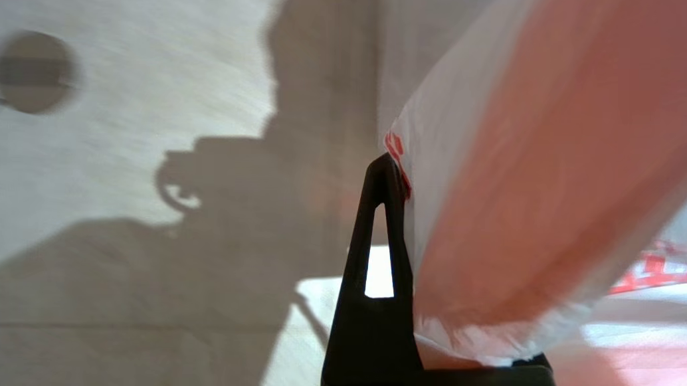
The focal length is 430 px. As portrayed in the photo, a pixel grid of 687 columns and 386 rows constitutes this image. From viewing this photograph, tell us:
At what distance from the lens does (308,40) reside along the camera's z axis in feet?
1.116

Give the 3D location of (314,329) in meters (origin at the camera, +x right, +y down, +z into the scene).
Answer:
(-0.023, 0.111, 0.358)

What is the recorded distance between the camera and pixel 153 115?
334 millimetres

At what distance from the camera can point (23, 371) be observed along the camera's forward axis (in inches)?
13.54

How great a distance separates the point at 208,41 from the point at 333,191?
0.488 feet

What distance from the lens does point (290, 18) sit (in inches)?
13.23

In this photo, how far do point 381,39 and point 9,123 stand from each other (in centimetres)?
28.5

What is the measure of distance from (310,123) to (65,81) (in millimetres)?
182

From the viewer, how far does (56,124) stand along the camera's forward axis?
1.081 feet

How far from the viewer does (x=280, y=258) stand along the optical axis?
35.3cm

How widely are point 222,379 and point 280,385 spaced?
4.6 centimetres

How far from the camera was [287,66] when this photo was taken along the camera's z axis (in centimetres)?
34.0

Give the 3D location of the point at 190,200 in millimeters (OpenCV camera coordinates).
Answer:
(-118, 6, 343)

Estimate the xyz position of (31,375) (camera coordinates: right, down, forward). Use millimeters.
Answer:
(-238, 139, 344)

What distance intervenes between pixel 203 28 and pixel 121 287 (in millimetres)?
208

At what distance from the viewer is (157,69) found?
331 mm

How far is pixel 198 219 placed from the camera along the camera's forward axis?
345 mm

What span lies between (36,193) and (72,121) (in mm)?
60
